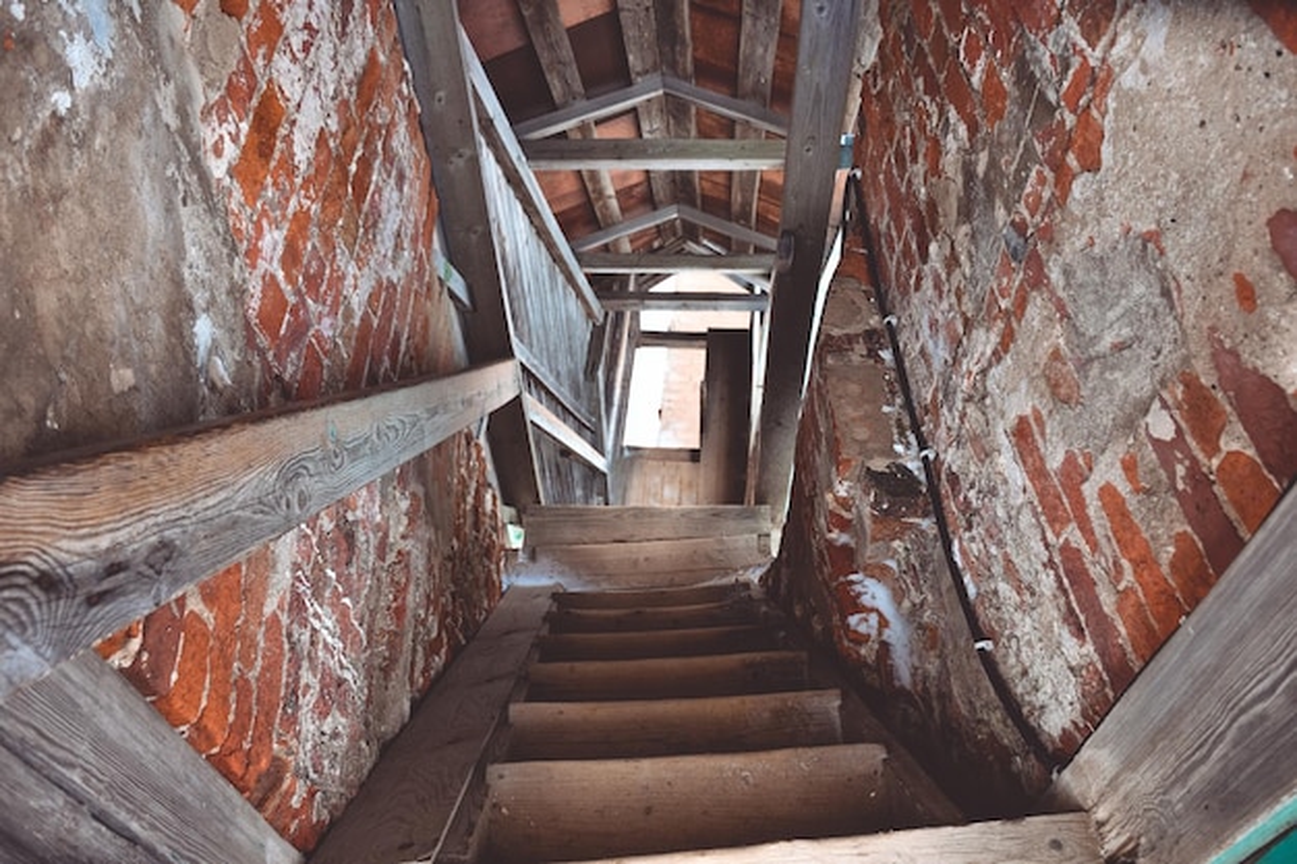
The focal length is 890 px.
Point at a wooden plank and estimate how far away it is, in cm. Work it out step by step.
Location: (674, 724)
Edge pixels: (512, 732), (836, 715)
Size in pixels = √((836 − 512)² + (732 − 715)²) = 324 px
True size ≈ 74.9 cm
Depth = focal length × true size / size in pixels = 890 × 74.9 / 324 = 205.7 cm
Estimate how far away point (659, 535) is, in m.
4.334
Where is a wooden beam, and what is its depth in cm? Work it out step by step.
Location: (525, 181)
Edge pixels: (460, 32), (595, 320)
Size in pixels = √((595 − 460)² + (320 − 32)²) = 318 px
True size ≈ 131.5 cm
Depth = focal length × true size / size in pixels = 890 × 131.5 / 318 = 368.0 cm
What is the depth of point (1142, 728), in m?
1.357
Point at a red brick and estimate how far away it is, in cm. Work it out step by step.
Location: (1198, 498)
Edge pixels: (1161, 407), (1229, 562)
Size in pixels = √((1229 − 1161)² + (562 − 407)²) = 169 px
True size ≈ 24.2 cm
Depth = focal length × true size / size in pixels = 890 × 24.2 / 169 = 127.4 cm
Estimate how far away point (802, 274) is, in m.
3.755
